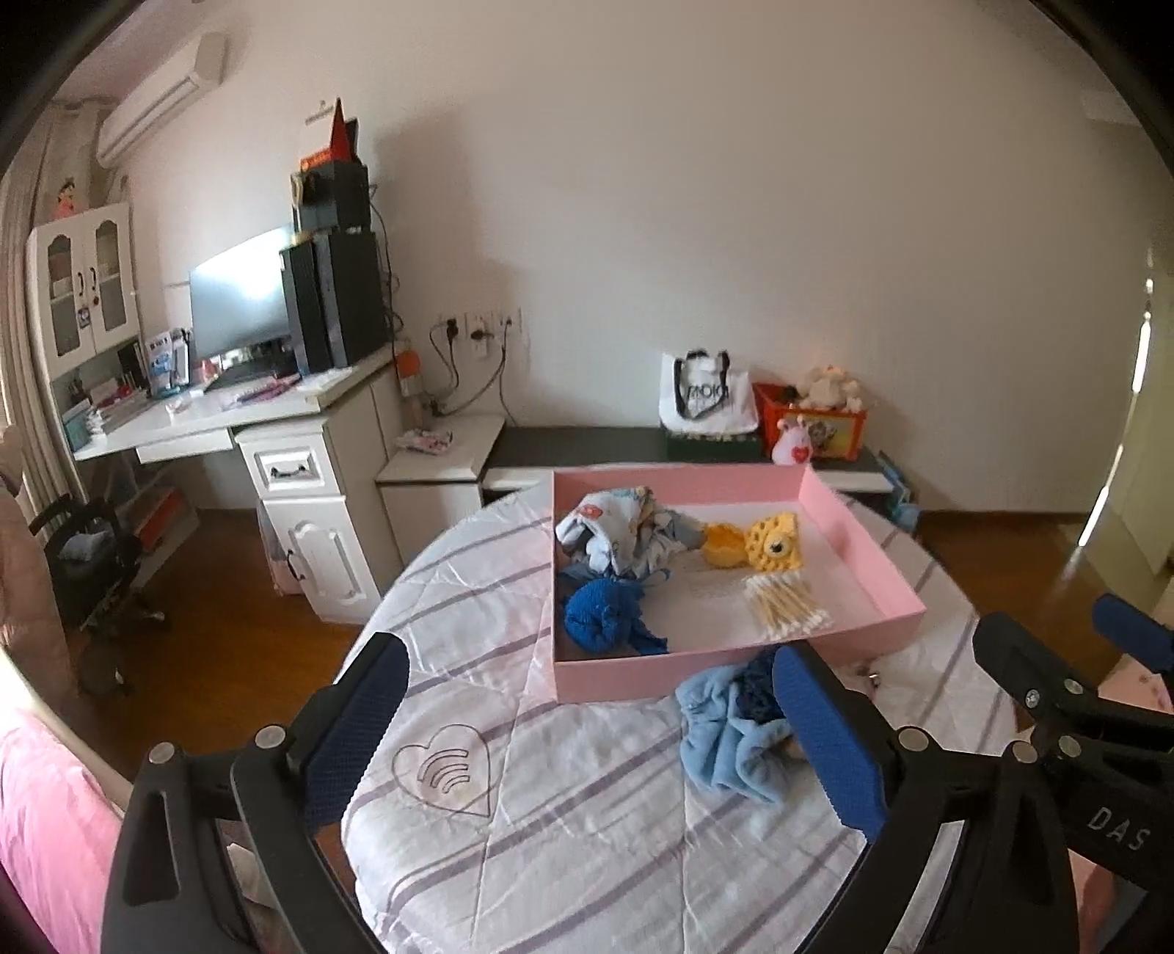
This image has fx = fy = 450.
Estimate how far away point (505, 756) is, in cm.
25.3
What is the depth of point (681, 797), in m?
0.23
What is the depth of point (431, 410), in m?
1.40
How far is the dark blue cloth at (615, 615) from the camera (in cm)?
31.3
